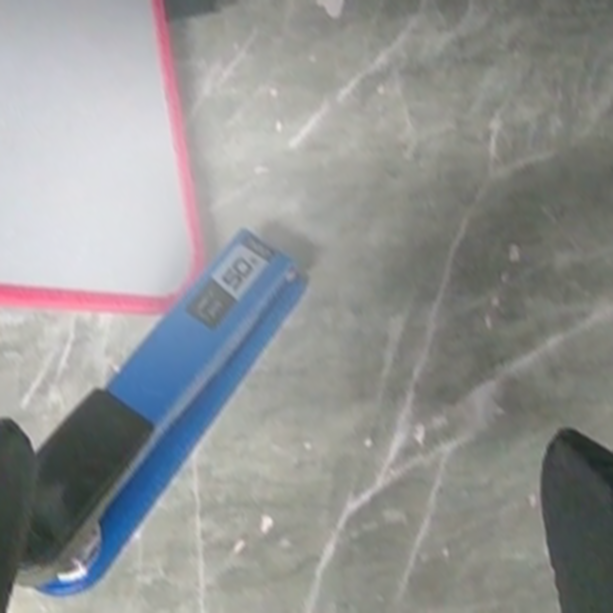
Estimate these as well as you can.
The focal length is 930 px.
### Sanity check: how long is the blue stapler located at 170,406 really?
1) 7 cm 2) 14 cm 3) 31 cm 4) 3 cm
2

